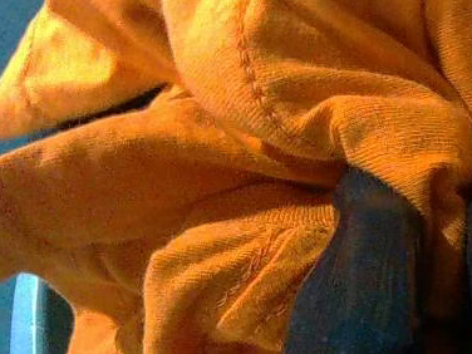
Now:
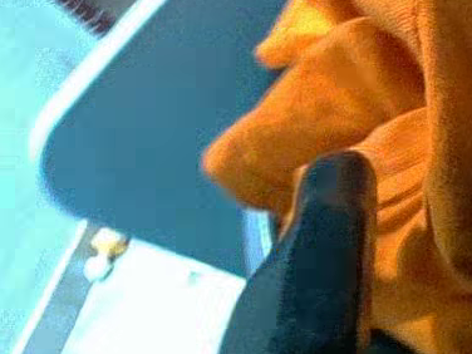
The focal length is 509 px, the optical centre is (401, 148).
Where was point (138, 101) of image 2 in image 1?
out of view
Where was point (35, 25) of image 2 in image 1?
out of view
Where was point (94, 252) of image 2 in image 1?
out of view
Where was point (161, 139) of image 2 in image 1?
out of view
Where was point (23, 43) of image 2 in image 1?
out of view
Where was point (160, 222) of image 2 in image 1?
out of view
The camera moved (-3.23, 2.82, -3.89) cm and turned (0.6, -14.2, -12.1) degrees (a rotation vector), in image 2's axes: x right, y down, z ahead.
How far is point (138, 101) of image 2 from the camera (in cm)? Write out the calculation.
Same point in image 1: out of view, so can't triangulate
Depth ≈ 26.0 cm
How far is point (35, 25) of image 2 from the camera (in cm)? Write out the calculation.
Same point in image 1: out of view, so can't triangulate
Depth ≈ 106.4 cm
